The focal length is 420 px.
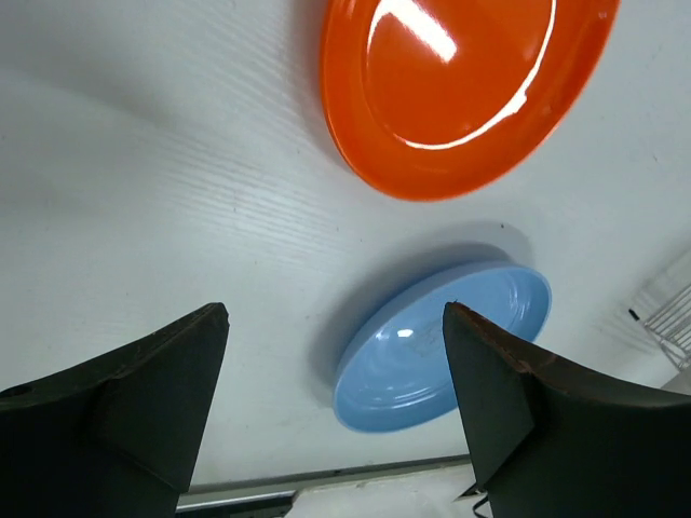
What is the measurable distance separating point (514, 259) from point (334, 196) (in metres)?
0.179

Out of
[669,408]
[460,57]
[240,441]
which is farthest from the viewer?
[240,441]

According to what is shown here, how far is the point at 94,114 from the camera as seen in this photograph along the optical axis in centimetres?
15.6

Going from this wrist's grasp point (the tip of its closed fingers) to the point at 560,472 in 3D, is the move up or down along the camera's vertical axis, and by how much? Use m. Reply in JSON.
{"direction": "down", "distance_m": 0.017}

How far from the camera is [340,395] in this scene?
32.8 cm

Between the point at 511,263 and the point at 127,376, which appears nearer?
the point at 127,376

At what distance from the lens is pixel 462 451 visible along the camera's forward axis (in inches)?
24.26

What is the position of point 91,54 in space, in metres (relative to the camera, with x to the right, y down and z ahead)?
(-0.088, -0.072, 0.144)

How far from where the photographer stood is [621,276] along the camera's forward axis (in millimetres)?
434

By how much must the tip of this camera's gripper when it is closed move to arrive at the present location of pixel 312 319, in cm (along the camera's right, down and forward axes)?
(-1.8, 2.0, 13.4)

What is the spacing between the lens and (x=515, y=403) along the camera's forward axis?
84mm

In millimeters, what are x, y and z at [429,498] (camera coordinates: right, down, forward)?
(134, 388, 698)

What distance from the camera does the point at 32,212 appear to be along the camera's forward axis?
0.557 ft

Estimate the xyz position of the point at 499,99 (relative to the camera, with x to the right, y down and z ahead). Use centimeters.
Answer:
(7.8, -8.6, 21.7)

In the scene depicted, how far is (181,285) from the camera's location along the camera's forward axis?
8.78 inches

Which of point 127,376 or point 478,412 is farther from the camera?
point 478,412

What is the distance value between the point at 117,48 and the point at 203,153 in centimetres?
4.9

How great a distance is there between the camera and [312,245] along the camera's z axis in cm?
24.0

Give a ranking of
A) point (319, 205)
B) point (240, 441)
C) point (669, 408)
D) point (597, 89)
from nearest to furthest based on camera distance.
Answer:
point (669, 408) → point (319, 205) → point (597, 89) → point (240, 441)

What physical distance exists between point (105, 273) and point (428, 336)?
24.0 centimetres

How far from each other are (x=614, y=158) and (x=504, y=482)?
28.6cm

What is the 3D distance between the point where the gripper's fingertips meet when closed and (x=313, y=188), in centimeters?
8.7

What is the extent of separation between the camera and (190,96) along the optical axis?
6.48 inches

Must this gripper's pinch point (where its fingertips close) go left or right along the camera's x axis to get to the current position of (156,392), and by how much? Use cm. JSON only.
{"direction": "left", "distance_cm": 3.8}

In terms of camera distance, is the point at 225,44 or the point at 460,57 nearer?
the point at 225,44

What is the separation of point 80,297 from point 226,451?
20.7 centimetres

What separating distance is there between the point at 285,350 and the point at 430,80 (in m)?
0.193
